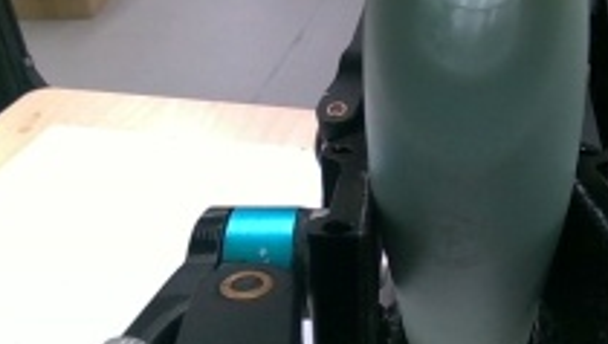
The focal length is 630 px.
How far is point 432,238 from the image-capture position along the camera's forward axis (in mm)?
85

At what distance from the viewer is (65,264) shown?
491mm

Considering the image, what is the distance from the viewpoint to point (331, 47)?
2279 millimetres

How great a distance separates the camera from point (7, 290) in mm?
473

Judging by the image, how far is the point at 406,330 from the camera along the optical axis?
0.382 feet

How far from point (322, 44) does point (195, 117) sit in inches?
65.94

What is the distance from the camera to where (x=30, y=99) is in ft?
2.41

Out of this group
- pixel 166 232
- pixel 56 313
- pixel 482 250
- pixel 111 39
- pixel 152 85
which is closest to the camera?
pixel 482 250

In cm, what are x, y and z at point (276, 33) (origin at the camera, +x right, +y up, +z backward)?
(-9.4, 52.2, -238.5)

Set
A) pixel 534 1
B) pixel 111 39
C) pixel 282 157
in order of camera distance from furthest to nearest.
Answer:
pixel 111 39, pixel 282 157, pixel 534 1

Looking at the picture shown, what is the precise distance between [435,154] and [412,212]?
0.46 inches

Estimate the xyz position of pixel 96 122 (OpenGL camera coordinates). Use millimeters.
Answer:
(-208, 51, -681)

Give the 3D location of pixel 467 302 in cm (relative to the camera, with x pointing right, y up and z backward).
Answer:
(2.4, -1.9, -9.2)

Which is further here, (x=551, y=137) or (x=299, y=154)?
(x=299, y=154)

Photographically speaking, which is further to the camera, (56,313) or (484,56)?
(56,313)

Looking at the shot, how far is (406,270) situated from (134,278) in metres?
0.41

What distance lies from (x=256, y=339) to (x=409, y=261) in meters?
0.04

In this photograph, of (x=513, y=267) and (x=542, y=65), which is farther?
(x=513, y=267)

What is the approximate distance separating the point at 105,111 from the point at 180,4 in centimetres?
207.4

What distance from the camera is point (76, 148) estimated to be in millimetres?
620

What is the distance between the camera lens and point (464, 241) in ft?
0.27

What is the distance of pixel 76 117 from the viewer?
690 mm
